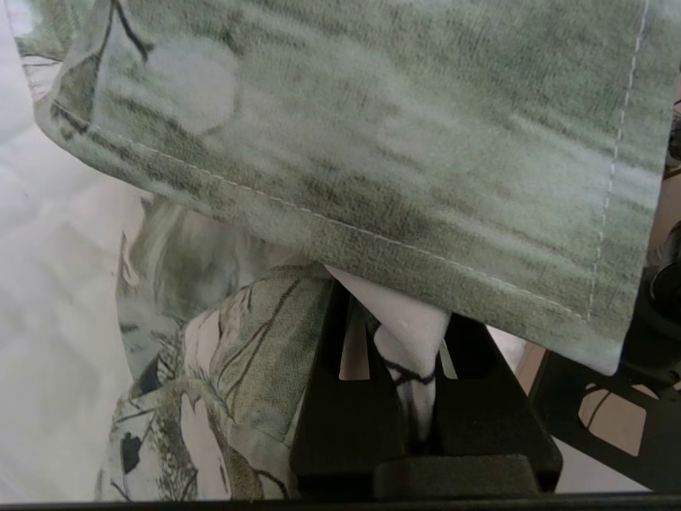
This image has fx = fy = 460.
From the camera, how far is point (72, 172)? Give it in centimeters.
38.9 cm
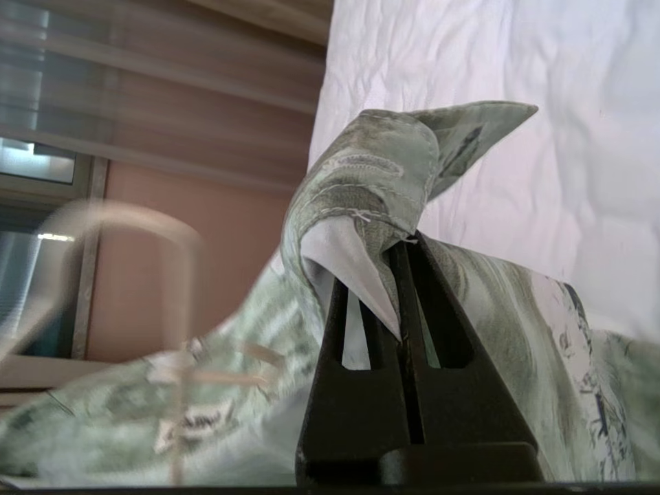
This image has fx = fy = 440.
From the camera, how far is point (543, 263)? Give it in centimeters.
33.0 cm
